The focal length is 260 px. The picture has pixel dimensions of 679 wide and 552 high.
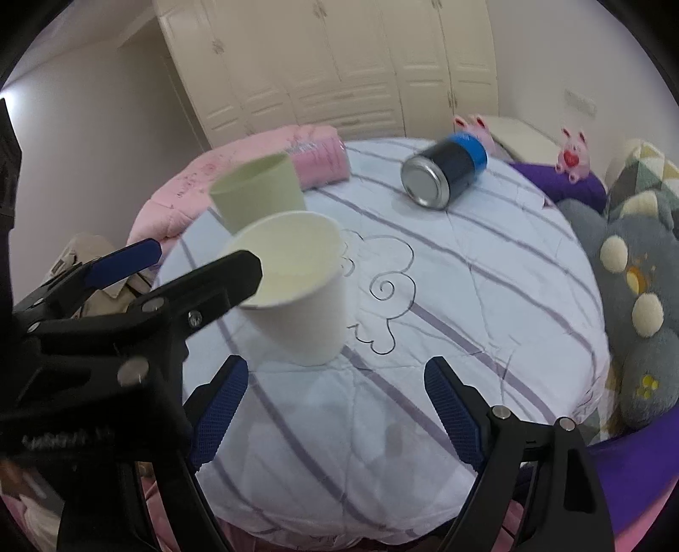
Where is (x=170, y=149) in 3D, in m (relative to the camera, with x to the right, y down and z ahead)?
(-1.955, -1.693, 2.339)

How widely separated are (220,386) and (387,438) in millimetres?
105

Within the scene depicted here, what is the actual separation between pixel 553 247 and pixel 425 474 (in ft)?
0.771

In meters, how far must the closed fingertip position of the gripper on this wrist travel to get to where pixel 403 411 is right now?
0.058

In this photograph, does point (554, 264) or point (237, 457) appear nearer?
point (237, 457)

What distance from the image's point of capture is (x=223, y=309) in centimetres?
7.9

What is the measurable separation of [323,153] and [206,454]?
34.0 centimetres

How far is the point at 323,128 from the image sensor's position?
1.350 m

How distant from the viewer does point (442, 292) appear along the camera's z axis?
0.195 meters

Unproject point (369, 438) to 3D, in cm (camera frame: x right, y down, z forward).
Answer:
(2.1, 8.9, 13.9)

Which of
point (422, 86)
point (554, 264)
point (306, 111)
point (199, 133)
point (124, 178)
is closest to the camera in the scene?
point (554, 264)

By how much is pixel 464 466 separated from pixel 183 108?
391.5cm

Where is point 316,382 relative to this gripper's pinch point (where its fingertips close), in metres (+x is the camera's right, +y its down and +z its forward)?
(-0.014, 0.026, 0.043)

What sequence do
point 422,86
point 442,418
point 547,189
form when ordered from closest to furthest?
1. point 442,418
2. point 547,189
3. point 422,86

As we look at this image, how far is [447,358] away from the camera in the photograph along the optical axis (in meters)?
0.161

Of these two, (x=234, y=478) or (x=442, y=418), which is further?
(x=234, y=478)

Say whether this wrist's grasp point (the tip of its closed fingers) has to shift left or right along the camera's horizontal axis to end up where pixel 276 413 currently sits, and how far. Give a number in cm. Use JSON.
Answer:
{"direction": "left", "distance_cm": 4.1}

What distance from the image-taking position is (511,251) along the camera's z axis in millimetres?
202

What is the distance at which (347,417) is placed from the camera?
5.98 inches

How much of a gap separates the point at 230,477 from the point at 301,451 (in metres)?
0.057

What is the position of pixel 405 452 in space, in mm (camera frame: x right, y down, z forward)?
(41, 94, 128)

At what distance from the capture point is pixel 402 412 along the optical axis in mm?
145

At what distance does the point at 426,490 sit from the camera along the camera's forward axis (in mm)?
110

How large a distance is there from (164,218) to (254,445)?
1031mm

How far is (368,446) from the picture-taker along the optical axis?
13.6cm

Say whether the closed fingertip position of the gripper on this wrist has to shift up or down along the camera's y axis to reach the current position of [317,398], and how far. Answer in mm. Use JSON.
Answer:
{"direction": "down", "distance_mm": 35}

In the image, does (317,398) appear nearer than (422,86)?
Yes
